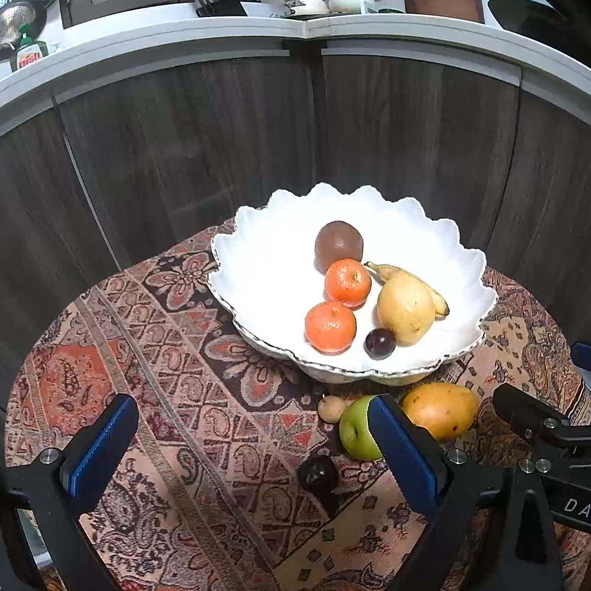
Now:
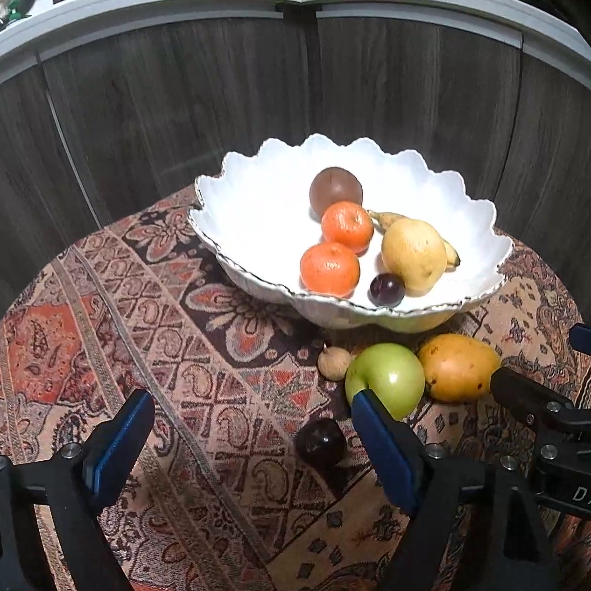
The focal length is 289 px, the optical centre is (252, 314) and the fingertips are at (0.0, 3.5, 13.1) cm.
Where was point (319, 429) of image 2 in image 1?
[317, 464]
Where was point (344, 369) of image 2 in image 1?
[338, 415]
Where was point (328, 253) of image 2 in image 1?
[329, 313]
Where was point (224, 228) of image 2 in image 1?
[238, 285]
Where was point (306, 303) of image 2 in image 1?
[307, 367]
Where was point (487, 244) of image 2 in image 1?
[475, 294]
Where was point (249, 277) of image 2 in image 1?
[260, 343]
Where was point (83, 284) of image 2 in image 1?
[108, 327]
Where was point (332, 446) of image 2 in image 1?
[327, 477]
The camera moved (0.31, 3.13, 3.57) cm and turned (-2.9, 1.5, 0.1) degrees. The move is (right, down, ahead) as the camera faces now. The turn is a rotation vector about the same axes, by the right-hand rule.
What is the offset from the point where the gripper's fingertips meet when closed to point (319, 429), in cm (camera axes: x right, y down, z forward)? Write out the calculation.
Same point in image 1: (317, 464)
Lens distortion: too large to triangulate
Depth by eye ≈ 14.6 cm
Right of the camera ≈ 3.6 cm
Down from the camera ≈ 6.2 cm
Offset = (right, down, depth) - fingertips = (3.6, 6.2, 14.6) - (0.0, 3.5, 13.1) = (3.6, 2.7, 1.5) cm
Between the fingers? no
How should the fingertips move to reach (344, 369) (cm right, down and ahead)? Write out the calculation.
Same point in image 1: (338, 415)
Lens distortion: too large to triangulate
Depth by eye ≈ 17.1 cm
Right of the camera ≈ 5.7 cm
Down from the camera ≈ 3.4 cm
Offset = (right, down, depth) - fingertips = (5.7, 3.4, 17.1) - (0.0, 3.5, 13.1) = (5.7, -0.1, 4.0) cm
Between the fingers? no
